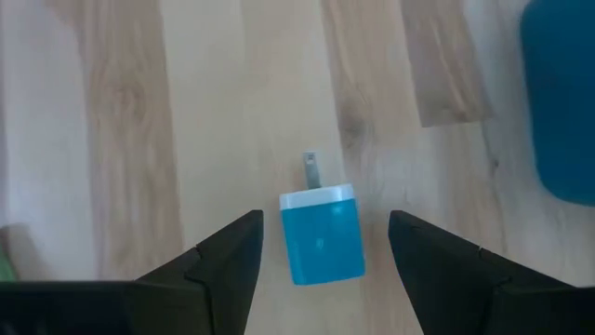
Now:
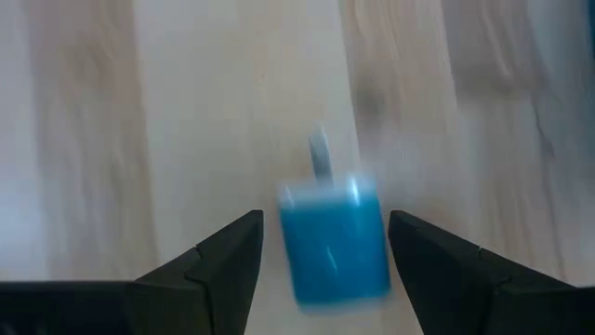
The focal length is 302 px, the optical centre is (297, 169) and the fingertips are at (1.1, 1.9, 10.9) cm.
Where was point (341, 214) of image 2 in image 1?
[329, 213]
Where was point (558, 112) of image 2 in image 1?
[502, 133]
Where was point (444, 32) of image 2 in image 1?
[411, 72]
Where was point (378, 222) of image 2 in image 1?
[356, 215]
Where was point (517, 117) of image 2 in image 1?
[470, 137]
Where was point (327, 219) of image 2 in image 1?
[316, 215]
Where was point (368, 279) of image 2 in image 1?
[350, 264]
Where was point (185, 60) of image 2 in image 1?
[206, 96]
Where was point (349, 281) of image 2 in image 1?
[335, 266]
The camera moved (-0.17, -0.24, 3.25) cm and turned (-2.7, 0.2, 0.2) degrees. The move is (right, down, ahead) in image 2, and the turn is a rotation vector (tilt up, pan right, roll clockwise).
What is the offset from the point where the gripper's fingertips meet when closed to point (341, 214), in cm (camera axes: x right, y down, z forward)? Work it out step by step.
Same point in image 1: (329, 213)
Lens distortion: small
Without the rotation = (329, 213) rotated by (2.7, -0.2, -0.2) degrees = (328, 198)
Shift in y = 198 - 214 = -16 px
Pixels from centre = 198 - 169 = 29 px
Depth = (focal length * move down - pixels from centre * move ahead) / shift = (302 * (-0.24) - 29 * 3.25) / (-16) = (-72.48 - 94.25) / (-16) = -166.73 / (-16) = 10.4 cm
Right of the camera = (x - centre x) * depth / focal length = (341 - 297) * 10.4 / 302 = 1.5 cm
Down from the camera = (y - centre y) * depth / focal length = (214 - 169) * 10.4 / 302 = 1.5 cm
Offset = (right, down, depth) - fingertips = (1.5, 1.5, 10.4) - (1.1, 1.9, 10.9) = (0.4, -0.4, -0.5) cm
Between the fingers? yes
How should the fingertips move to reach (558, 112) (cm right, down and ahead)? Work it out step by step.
Same point in image 1: (502, 133)
Lens distortion: small
Without the rotation = (502, 133) rotated by (2.7, -0.2, -0.2) degrees = (502, 118)
Shift in x = 502 - 558 = -56 px
Pixels from centre = 502 - 297 = 205 px
Depth = (focal length * move right - pixels from centre * move ahead) / shift = (302 * (-0.17) - 205 * 3.25) / (-56) = (-51.34 - 666.25) / (-56) = -717.59 / (-56) = 12.8 cm
Right of the camera ~ 11.2 cm
Down from the camera ~ -2.5 cm
Offset = (right, down, depth) - fingertips = (11.2, -2.5, 12.8) - (1.1, 1.9, 10.9) = (10.1, -4.4, 1.9) cm
Between the fingers? no
